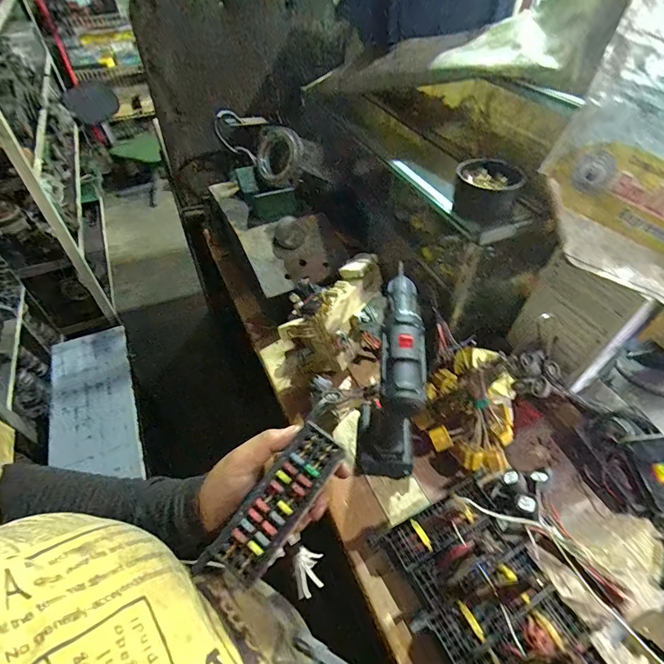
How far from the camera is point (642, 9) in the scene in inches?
15.36

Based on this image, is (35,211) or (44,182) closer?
(35,211)

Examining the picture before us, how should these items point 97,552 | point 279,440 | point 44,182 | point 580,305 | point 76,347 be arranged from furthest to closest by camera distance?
1. point 44,182
2. point 76,347
3. point 580,305
4. point 279,440
5. point 97,552

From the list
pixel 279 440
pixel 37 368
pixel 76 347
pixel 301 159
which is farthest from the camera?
pixel 37 368

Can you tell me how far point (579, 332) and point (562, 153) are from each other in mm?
260

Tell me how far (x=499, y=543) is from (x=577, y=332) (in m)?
0.318

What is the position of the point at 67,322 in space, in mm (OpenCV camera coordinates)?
(-1192, -43, 1734)

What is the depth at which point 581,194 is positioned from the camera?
45.7 centimetres

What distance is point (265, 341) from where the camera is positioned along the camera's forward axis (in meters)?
0.718

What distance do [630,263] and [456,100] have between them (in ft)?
1.485

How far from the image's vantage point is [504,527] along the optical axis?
0.450 metres

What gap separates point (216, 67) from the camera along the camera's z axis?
3.006 feet

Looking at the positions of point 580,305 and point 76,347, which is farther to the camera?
point 76,347

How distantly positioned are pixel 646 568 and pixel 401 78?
2.618 ft

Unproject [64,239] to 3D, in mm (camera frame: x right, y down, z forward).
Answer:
(-1036, -359, 1493)

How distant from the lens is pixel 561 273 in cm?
56.2

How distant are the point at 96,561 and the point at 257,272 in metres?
0.534

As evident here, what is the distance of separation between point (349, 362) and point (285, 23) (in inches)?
29.24

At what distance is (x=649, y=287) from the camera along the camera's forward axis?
47.8cm

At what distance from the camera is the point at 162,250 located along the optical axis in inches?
91.53

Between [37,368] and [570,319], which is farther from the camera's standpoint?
[37,368]

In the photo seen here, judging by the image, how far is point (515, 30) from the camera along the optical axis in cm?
51.5

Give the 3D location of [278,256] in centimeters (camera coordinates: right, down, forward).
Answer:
(-10.0, -14.0, 71.7)
